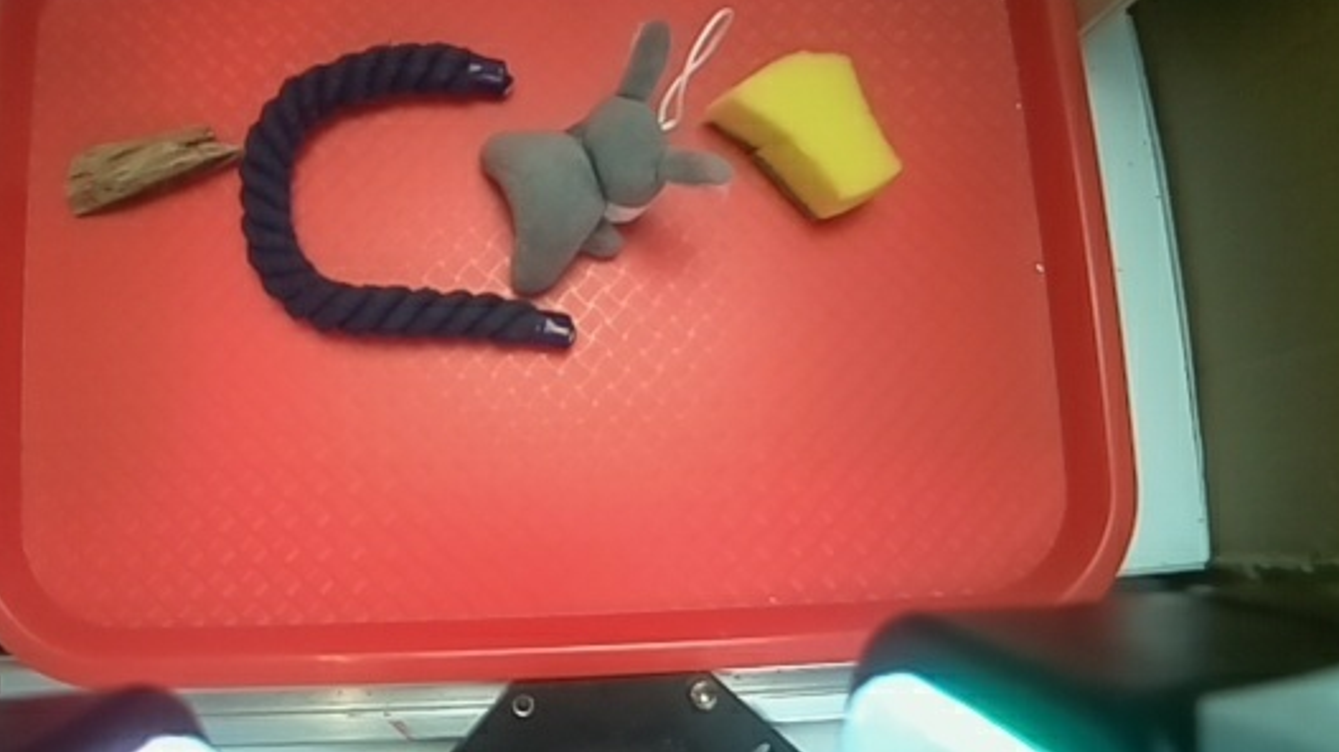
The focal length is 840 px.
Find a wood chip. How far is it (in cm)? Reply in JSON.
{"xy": [148, 171], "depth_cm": 28.6}
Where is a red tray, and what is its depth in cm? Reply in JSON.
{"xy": [537, 560], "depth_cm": 28.9}
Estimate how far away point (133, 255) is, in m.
0.297
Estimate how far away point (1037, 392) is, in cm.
29.4
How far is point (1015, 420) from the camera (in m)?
0.294
